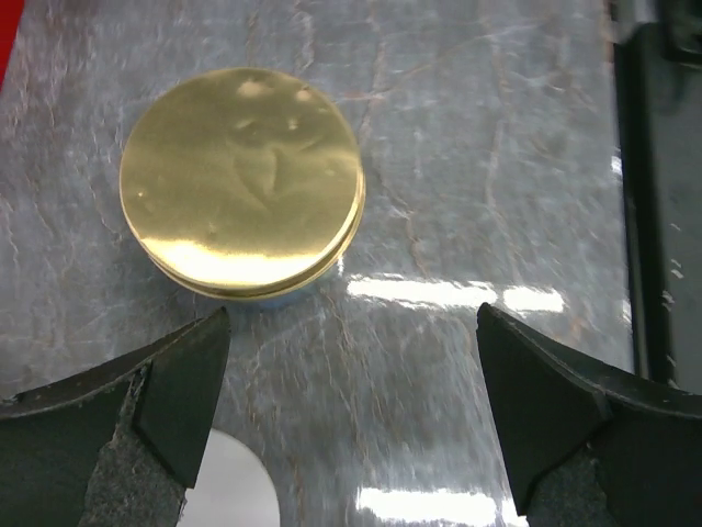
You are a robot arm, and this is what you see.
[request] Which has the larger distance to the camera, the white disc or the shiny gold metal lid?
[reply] the white disc
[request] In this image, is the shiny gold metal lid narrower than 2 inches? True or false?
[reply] false
